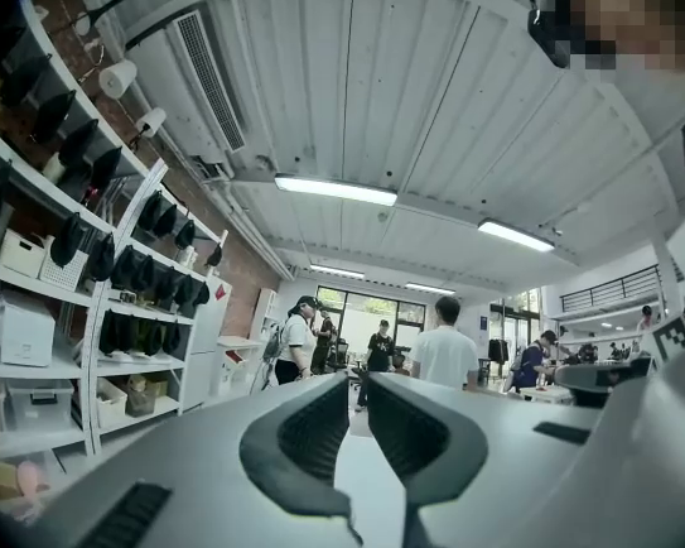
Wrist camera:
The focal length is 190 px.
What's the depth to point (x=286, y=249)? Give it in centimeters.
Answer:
435.5 cm.
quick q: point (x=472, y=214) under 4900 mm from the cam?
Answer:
Yep.
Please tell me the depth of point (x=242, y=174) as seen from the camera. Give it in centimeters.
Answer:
230.8 cm.
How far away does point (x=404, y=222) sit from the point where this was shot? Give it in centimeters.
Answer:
283.1 cm.
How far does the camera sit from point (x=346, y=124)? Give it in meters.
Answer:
1.536 m.
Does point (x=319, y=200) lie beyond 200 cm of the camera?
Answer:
Yep.
